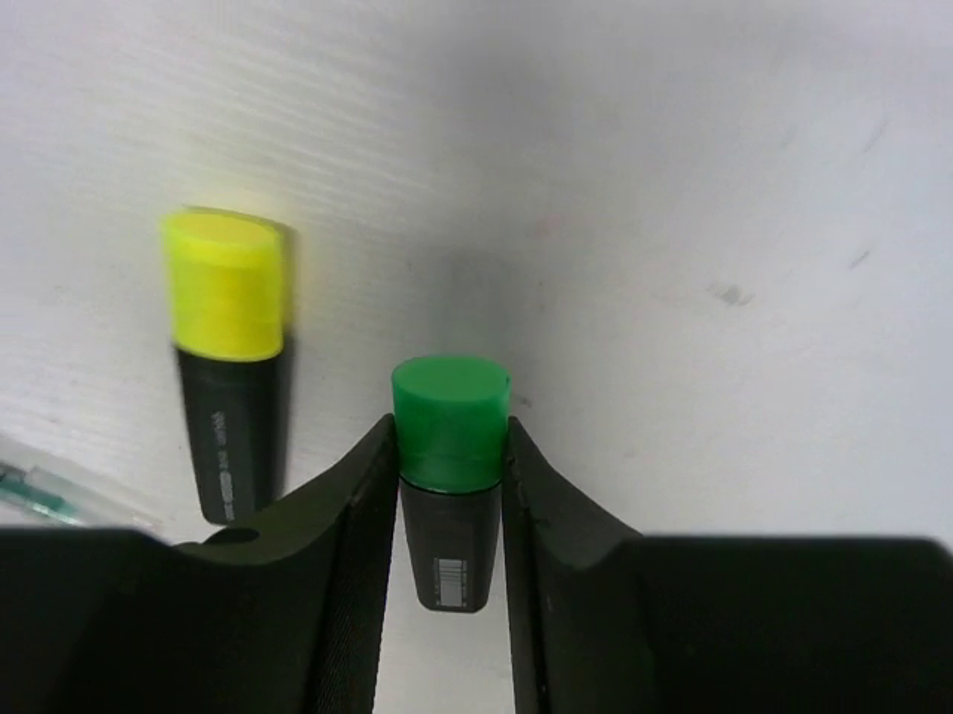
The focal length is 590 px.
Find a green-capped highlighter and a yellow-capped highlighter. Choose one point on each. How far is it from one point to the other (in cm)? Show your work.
Green-capped highlighter: pixel (451, 397), depth ≈ 12.6 cm
Yellow-capped highlighter: pixel (227, 256), depth ≈ 12.8 cm
Difference in the image plane ≈ 5.8 cm
Depth difference = 12.8 - 12.6 = 0.2 cm
Straight-line distance = √(difference in the image plane² + depth difference²) = √(5.8² + 0.2²) = 5.8 cm
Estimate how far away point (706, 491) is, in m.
0.186
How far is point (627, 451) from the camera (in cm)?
17.7
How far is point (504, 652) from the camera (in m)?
0.244
